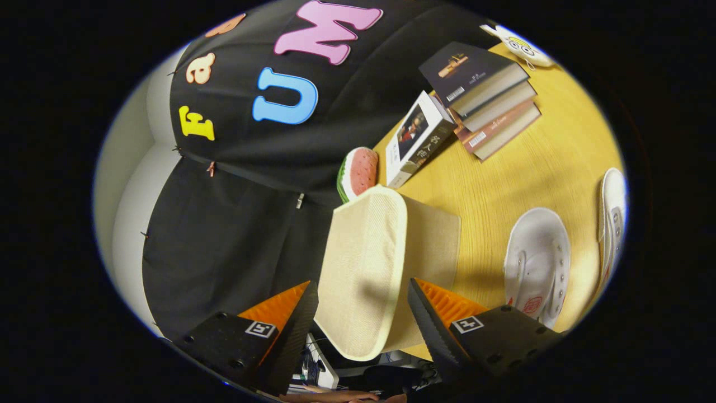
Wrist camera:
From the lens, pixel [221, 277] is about 77.6 cm away.
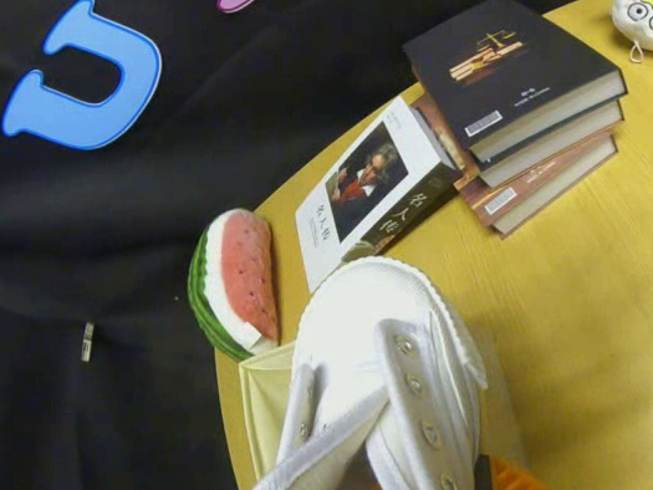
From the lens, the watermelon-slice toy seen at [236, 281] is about 59.1 cm away.
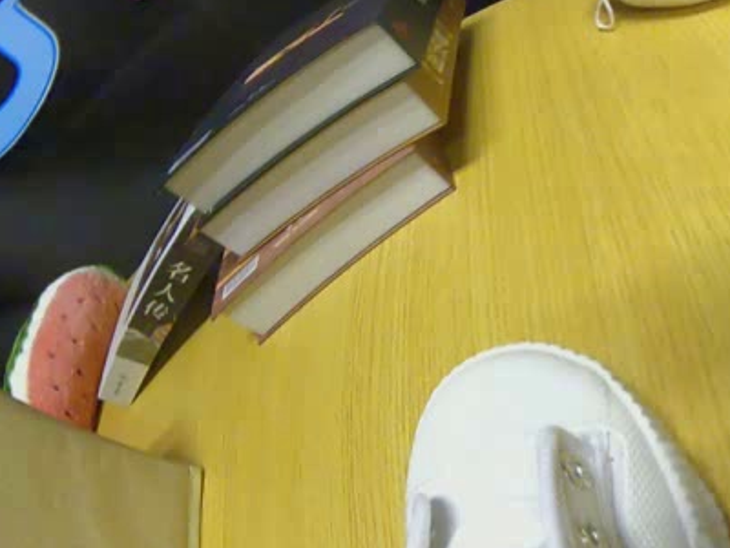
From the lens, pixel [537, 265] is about 25.1 cm away.
